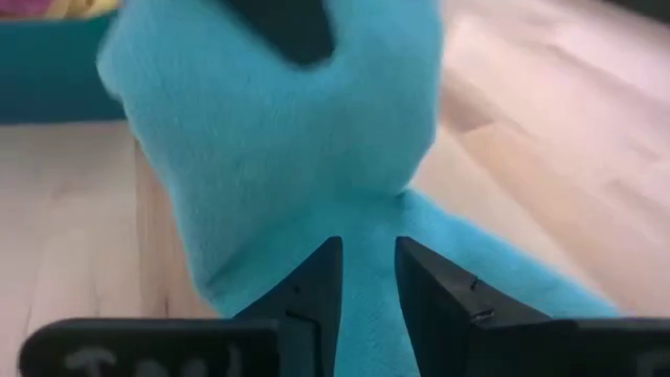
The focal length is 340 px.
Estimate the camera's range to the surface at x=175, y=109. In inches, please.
3.4 in

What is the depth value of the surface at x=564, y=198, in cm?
16.5 cm

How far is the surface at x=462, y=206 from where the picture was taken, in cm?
16.5 cm

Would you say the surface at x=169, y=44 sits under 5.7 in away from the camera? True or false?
True

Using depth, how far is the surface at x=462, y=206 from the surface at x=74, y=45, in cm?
22.0 cm

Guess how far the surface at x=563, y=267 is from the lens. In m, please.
0.142 m

